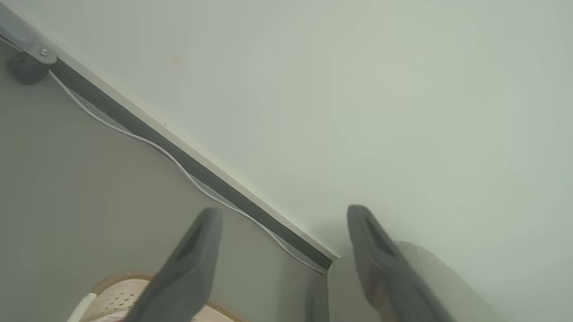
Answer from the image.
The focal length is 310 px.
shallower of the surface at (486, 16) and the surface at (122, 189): The surface at (486, 16)
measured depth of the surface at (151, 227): 62.8 cm
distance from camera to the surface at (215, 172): 78.4 cm
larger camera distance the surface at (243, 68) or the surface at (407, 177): The surface at (407, 177)
